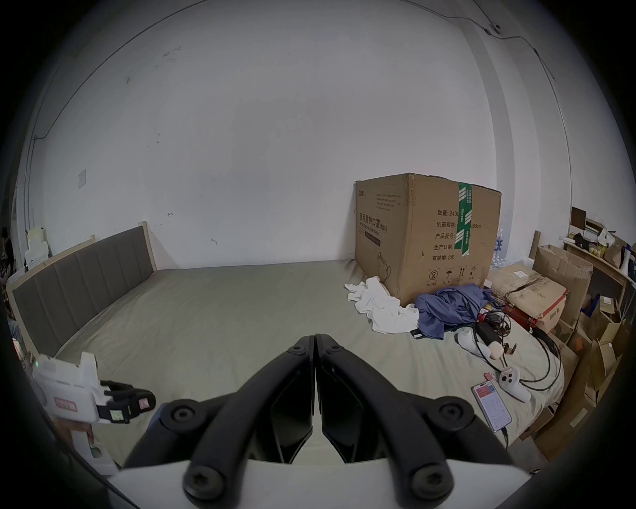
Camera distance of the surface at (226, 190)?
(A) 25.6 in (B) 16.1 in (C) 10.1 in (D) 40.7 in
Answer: D
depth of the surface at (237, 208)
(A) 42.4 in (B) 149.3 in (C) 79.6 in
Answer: A
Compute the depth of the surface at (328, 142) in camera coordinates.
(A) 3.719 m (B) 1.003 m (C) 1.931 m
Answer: B
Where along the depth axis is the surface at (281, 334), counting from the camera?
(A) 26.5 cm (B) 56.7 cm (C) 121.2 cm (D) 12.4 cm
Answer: B
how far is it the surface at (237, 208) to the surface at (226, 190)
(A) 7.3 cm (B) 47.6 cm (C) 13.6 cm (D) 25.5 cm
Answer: C
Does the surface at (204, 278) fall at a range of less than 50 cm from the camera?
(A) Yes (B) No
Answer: B
